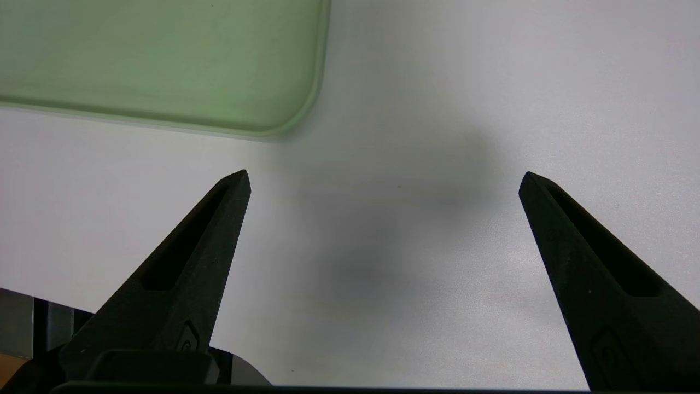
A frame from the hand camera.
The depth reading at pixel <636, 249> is one hundred sixty-nine millimetres.
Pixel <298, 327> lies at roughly two hundred eighteen millimetres from the camera.
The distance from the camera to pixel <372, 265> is two hundred two millimetres.
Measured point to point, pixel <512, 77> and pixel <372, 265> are one hundred twenty-two millimetres apart.
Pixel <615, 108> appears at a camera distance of one hundred sixty-four millimetres.
